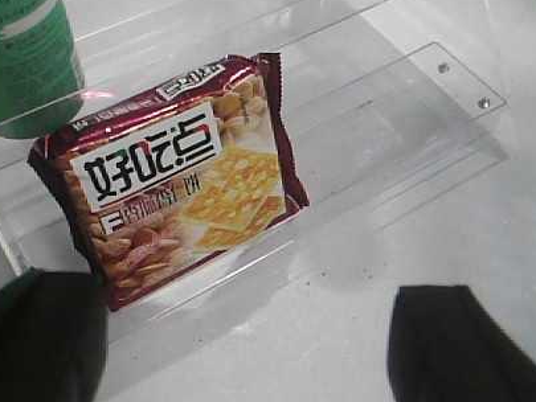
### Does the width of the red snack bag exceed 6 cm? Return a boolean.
true

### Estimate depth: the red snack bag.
35.4 cm

